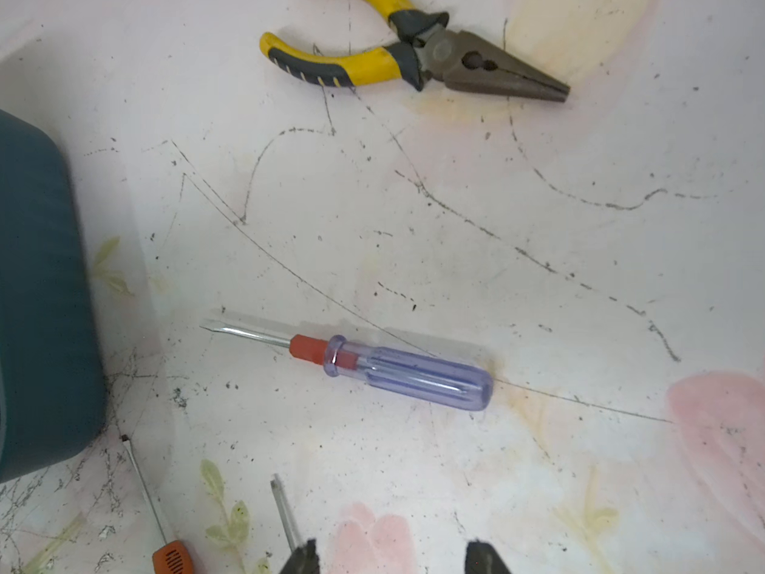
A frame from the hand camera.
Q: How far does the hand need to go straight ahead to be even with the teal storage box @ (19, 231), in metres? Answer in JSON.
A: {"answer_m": 0.176}
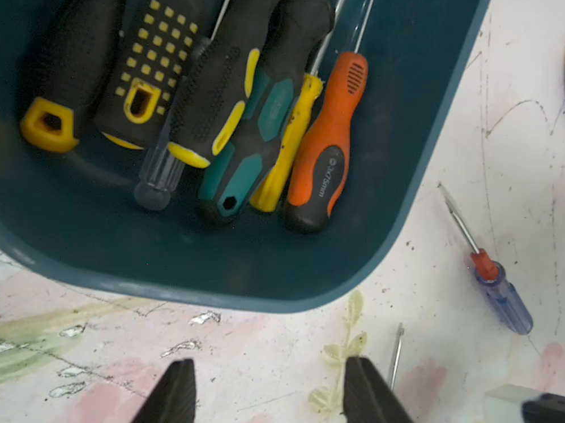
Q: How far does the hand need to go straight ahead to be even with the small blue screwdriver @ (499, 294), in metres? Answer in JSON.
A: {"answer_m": 0.156}
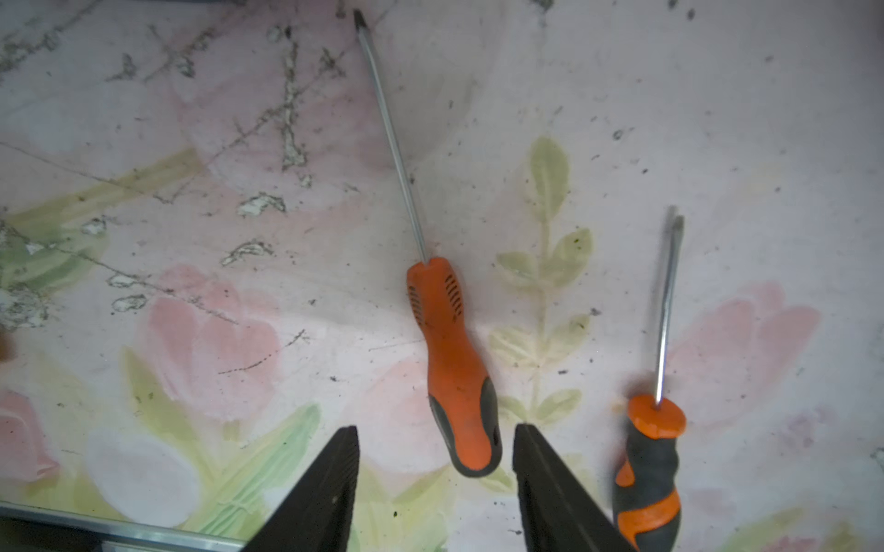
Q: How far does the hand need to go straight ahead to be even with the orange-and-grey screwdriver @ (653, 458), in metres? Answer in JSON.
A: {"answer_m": 0.018}
